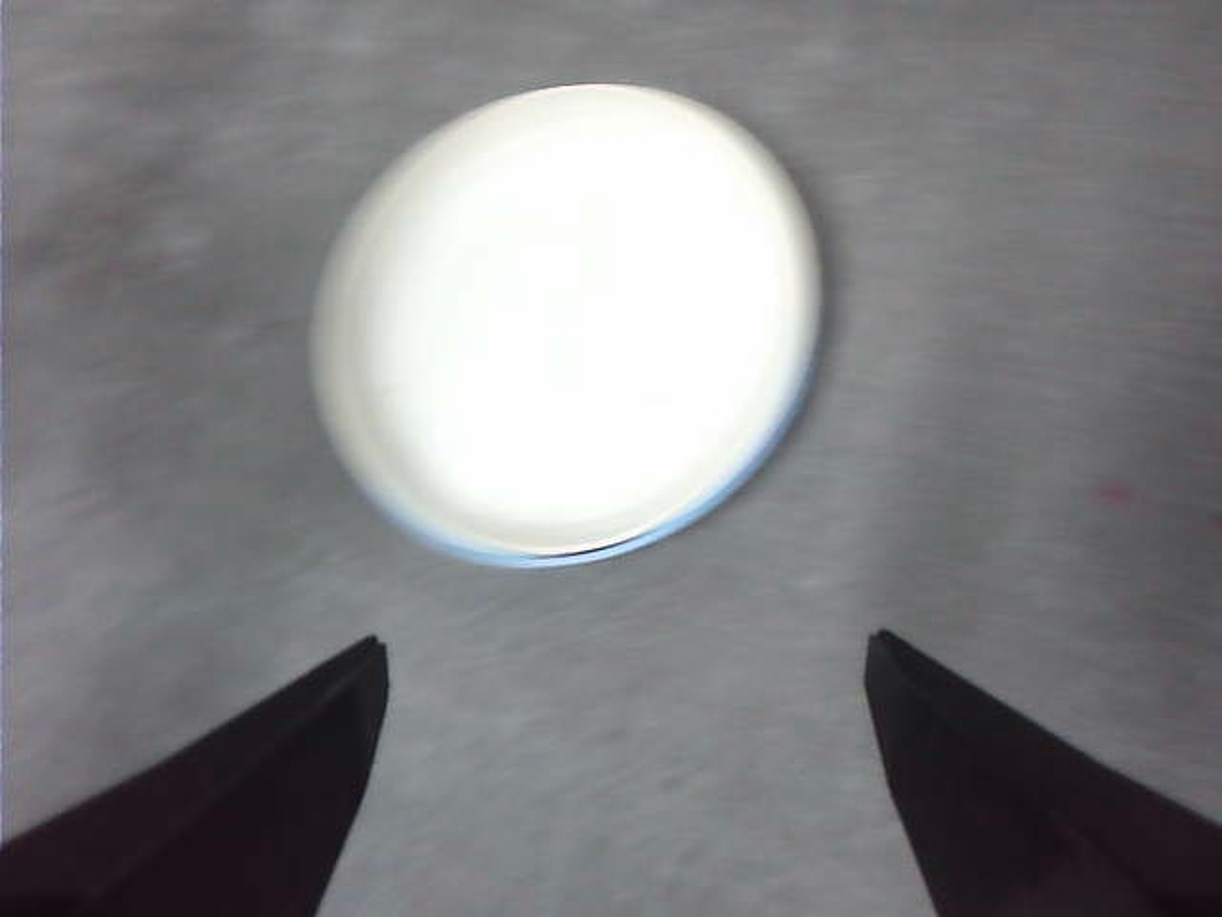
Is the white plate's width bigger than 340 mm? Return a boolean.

False

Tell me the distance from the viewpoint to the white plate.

383 mm

